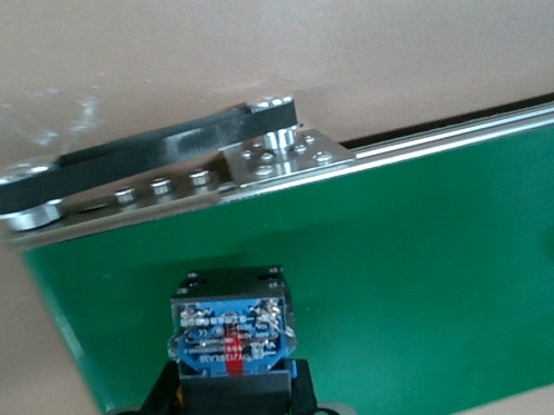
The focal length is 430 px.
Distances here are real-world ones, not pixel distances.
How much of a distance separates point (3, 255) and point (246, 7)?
17.7 cm

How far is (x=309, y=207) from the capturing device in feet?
0.557

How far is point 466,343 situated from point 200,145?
0.159m

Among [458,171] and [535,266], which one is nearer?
[458,171]

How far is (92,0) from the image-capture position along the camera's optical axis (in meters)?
0.190

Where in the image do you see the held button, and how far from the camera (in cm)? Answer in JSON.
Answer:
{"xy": [234, 338], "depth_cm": 12.4}

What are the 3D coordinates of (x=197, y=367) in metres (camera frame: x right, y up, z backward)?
(-0.023, -0.047, -0.124)

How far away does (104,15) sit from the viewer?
193 mm

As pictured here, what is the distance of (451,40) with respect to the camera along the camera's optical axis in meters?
0.231

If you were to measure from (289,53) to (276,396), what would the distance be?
16.0 cm

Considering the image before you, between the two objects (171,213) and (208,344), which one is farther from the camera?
(171,213)

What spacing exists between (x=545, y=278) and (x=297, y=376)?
0.139 m

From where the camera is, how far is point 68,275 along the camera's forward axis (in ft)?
0.529

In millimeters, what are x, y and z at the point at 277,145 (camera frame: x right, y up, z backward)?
(0, 27, -188)

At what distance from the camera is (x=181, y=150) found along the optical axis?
6.64 inches

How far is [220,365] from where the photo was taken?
124 mm

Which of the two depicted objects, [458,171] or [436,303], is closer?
[458,171]

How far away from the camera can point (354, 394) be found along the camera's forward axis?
208 mm
